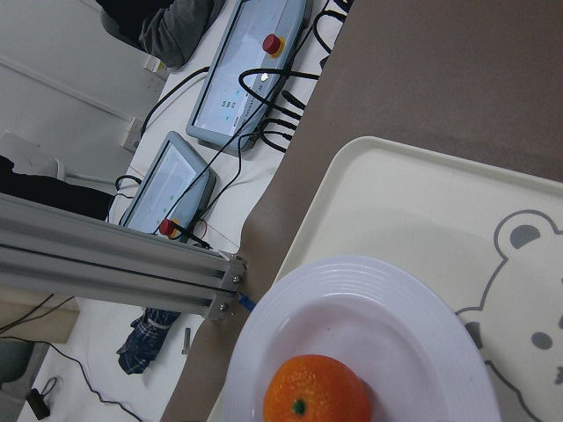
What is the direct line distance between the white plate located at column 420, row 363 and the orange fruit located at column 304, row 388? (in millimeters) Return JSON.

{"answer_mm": 66}

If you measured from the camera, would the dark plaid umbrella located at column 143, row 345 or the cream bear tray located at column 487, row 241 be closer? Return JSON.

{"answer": "cream bear tray"}

